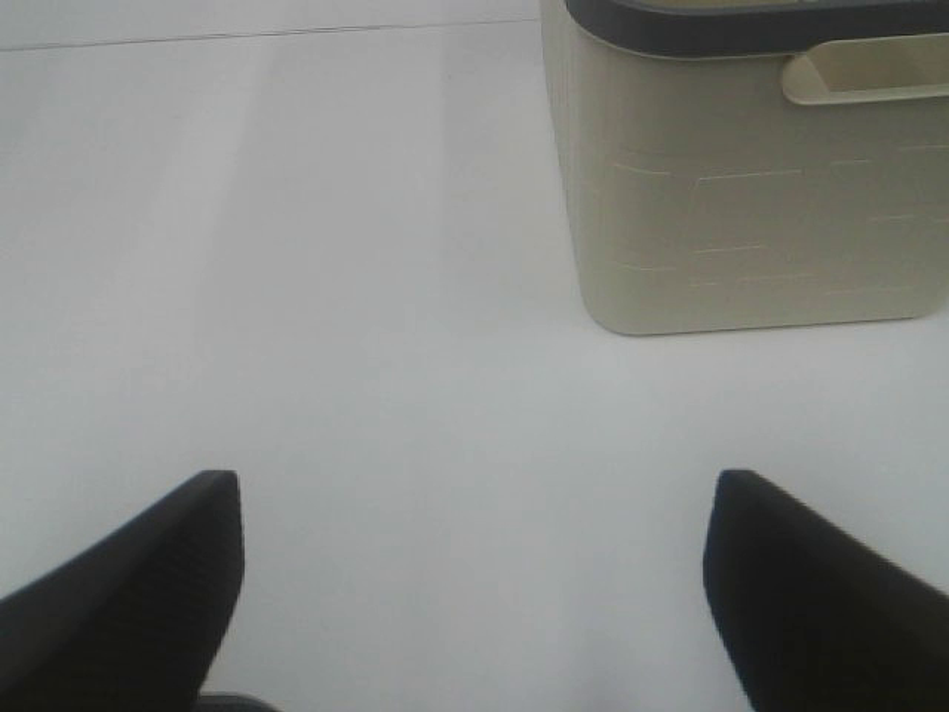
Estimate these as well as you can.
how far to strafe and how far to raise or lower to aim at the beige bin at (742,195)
Shift 12.5 cm to the right and 0.9 cm up.
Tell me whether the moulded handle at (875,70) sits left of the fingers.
No.
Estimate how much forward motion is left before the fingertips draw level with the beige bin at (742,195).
About 23.2 cm.
